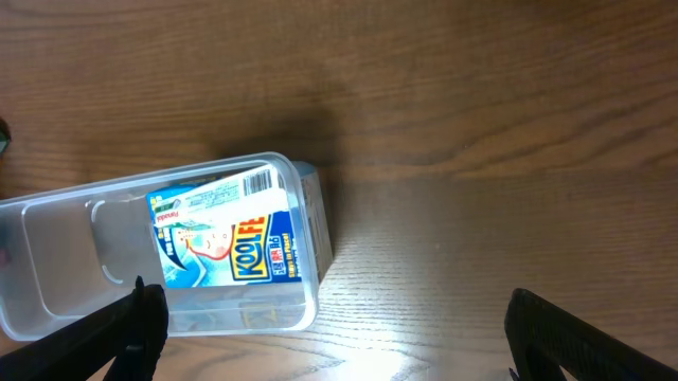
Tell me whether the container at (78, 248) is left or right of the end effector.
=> left
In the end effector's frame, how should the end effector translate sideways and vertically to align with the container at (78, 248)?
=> Left by 30.2 cm; down by 15.7 cm
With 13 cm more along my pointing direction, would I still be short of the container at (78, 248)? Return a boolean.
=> True
